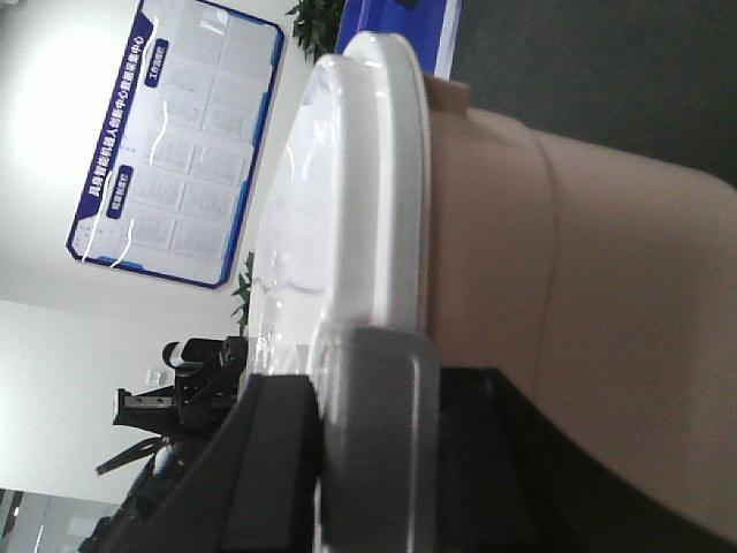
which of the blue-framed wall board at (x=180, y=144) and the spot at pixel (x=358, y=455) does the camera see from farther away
blue-framed wall board at (x=180, y=144)
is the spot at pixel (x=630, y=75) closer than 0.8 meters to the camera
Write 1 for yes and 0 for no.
1
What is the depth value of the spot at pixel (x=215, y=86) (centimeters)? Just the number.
270.1
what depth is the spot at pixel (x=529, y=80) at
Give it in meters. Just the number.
0.553
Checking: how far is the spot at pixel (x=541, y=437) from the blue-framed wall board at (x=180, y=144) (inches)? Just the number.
109.4
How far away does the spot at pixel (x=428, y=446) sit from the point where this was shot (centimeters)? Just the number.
9.4
